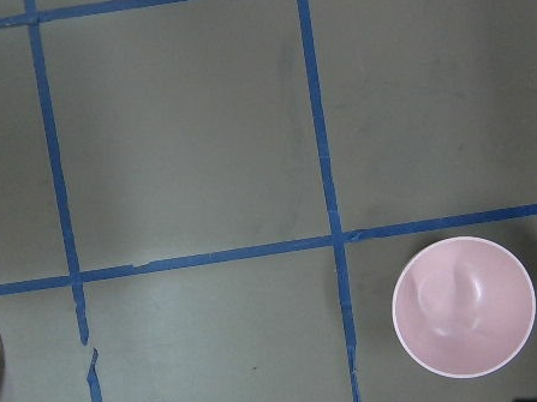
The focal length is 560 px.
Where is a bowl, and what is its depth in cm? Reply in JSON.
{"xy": [464, 295], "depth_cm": 51.4}
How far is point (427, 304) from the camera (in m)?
0.515
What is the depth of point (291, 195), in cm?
50.7
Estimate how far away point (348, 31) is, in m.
0.497
